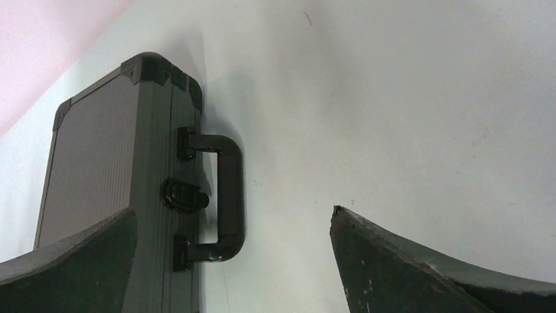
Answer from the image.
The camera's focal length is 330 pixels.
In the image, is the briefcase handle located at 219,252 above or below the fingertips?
Below
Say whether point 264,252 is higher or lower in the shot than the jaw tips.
Lower
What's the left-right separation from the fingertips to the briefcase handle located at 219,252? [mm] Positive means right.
-15
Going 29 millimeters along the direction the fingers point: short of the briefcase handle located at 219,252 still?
Yes
